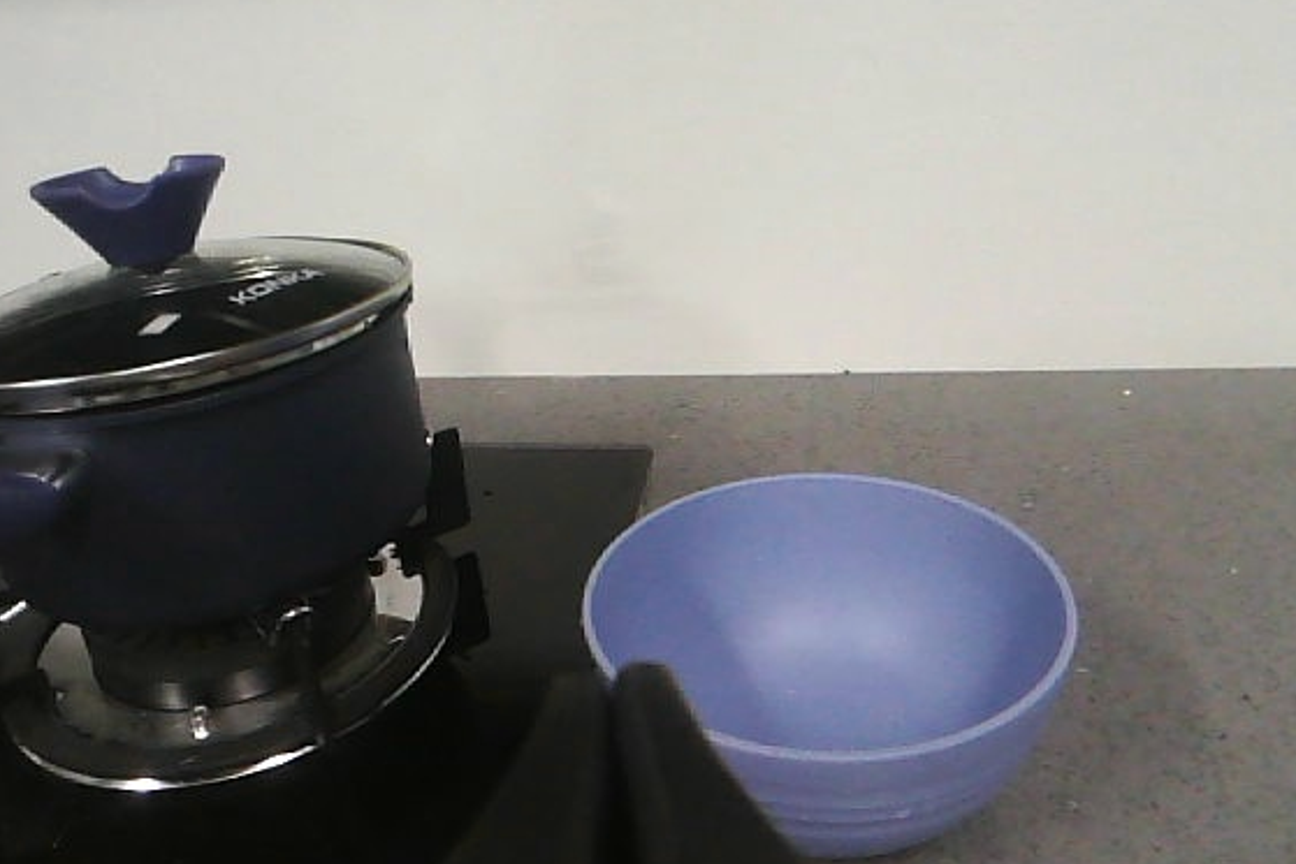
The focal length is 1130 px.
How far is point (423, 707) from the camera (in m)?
0.430
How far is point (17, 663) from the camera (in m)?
0.454
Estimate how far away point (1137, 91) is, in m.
0.583
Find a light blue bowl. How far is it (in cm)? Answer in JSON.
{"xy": [865, 635], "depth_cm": 42.5}
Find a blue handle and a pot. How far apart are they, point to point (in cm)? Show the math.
Blue handle: at (133, 223), depth ~ 38.7 cm
Pot: at (184, 427), depth ~ 34.7 cm
Difference in the image plane ~ 7.7 cm
Depth difference = 38.7 - 34.7 = 4.0 cm
Straight-line distance = sqrt(difference in the image plane**2 + depth difference**2) = sqrt(7.7**2 + 4.0**2) = 8.7 cm
